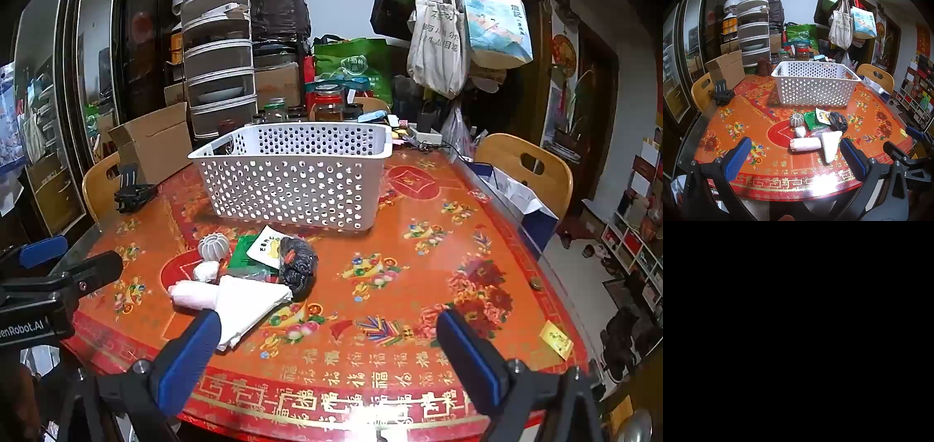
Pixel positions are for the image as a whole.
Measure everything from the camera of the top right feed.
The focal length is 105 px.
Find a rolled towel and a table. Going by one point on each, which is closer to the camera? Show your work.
Rolled towel: at (805, 144), depth ≈ 23.4 cm
Table: at (874, 119), depth ≈ 32.5 cm
Comparison: 23.4 < 32.5
Answer: rolled towel
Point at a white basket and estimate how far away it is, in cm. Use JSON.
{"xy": [815, 85], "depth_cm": 31.5}
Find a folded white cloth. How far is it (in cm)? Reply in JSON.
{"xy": [830, 146], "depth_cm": 22.5}
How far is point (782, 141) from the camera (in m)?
0.273
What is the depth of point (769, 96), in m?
0.450
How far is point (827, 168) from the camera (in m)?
0.210
